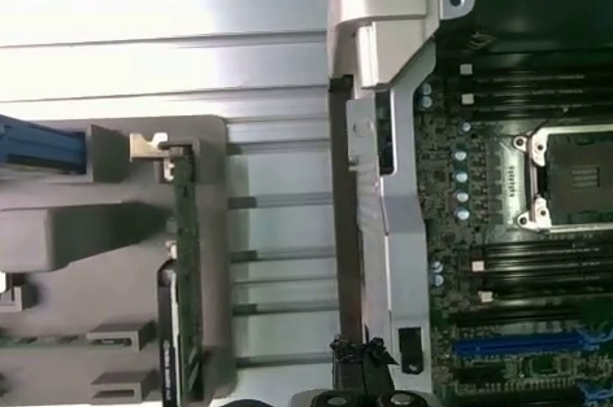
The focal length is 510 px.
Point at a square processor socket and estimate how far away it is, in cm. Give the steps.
Pixel: (585, 169)
Opposite edges: (577, 126), (581, 229)
Apparent size = sqrt((581 - 577)**2 + (229 - 126)**2) = 103 px
True size ~ 7.4 cm
Distance from the camera = focal length * true size / apparent size = 510 * 7.4 / 103 = 36.6 cm
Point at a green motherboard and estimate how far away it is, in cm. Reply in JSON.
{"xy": [599, 315], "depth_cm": 36.8}
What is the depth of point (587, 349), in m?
0.356
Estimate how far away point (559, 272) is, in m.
0.366
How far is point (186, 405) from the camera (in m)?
0.313
